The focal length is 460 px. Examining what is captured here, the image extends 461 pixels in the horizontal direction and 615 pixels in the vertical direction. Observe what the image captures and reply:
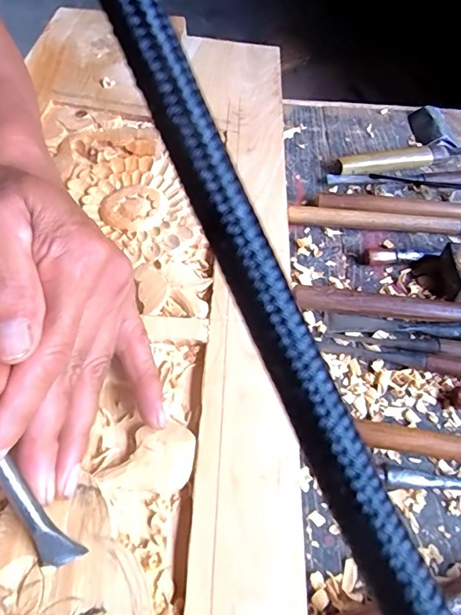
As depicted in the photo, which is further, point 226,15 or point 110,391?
point 226,15

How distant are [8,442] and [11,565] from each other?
56 mm

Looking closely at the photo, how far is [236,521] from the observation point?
0.232 meters

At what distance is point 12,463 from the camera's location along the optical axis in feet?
0.705

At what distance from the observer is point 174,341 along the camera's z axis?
0.282 m

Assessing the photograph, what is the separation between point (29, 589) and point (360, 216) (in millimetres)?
337

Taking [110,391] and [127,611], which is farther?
[110,391]

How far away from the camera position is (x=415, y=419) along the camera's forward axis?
12.53 inches

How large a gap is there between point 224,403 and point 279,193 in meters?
0.169

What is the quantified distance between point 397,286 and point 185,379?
203mm

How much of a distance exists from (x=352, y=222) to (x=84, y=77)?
0.954ft

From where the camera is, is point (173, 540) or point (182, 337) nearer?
point (173, 540)

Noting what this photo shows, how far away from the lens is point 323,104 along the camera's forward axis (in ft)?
1.735

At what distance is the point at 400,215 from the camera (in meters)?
0.402

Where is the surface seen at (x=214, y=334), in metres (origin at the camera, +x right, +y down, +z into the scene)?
(-0.009, 0.014, 0.282)

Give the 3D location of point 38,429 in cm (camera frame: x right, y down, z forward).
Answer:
(-8.4, 5.1, 21.7)

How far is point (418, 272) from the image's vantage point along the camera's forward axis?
15.17 inches

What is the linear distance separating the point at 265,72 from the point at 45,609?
44.8 cm

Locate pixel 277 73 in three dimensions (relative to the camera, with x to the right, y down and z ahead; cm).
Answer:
(4.9, -24.5, 45.1)

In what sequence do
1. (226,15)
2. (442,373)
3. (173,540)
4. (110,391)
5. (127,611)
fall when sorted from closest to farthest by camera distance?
(127,611)
(173,540)
(110,391)
(442,373)
(226,15)

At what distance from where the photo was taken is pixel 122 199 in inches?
13.45

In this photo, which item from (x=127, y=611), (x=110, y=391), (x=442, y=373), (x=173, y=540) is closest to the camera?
(x=127, y=611)

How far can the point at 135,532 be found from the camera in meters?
0.234
